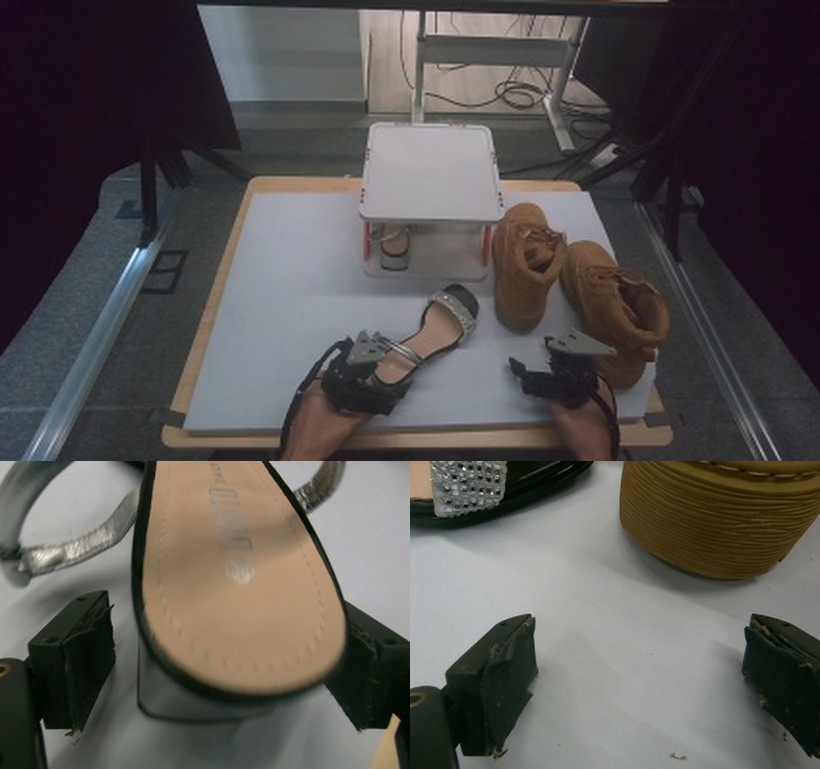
The estimated distance from the spot at pixel (248, 545) to the silver ankle strap at (63, 556) is 7cm.
The estimated distance from the tan insole at (239, 554) to the spot at pixel (85, 601) is 5cm.
The estimated distance from the spot at pixel (221, 482) to the spot at pixel (346, 578) is 9cm.
